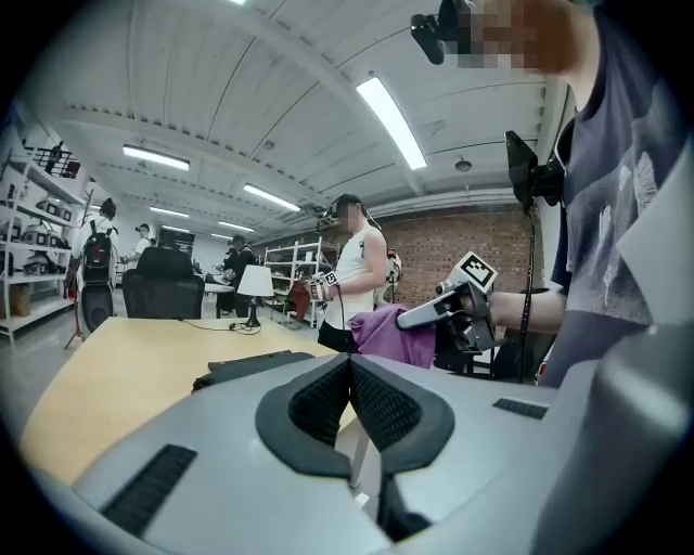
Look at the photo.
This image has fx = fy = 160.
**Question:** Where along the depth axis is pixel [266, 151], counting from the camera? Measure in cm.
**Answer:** 198.8 cm

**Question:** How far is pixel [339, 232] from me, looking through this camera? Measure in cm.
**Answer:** 399.0 cm

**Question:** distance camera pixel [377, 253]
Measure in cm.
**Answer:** 86.0 cm

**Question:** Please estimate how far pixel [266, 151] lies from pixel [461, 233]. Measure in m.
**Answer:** 3.374 m

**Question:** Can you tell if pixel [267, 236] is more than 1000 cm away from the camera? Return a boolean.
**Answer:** false

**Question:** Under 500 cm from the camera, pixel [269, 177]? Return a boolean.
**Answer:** true

